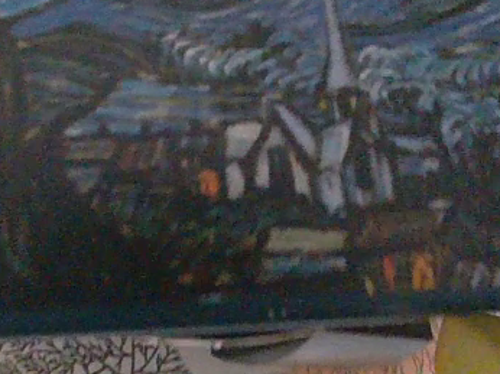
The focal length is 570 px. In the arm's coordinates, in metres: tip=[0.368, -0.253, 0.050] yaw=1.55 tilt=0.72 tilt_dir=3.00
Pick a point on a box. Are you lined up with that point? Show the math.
Box: pixel (195, 54)
Going straight down, the gripper lands at: (179, 333)
Offset right in the image ≈ -0.004 m
Offset up in the image ≈ 0.034 m
Image right, in the arm's axes = (cos(yaw), sin(yaw)) = (cos(1.55), sin(1.55)) = (0.021, 1.000)
Image up, in the arm's axes = (-sin(yaw), cos(yaw)) = (-1.000, 0.021)
Move = offset right × image right + offset up × image up = -0.004 × (0.021, 1.000) + 0.034 × (-1.000, 0.021) = (-0.034, -0.003) m
New position = tip + move = (0.368, -0.253) + (-0.034, -0.003) = (0.334, -0.256) m
Distance to move = √((-0.034)² + (-0.003)²) = 0.034 m
Lined up (within 0.02 m)? 0.034 ≥ 0.02, so no
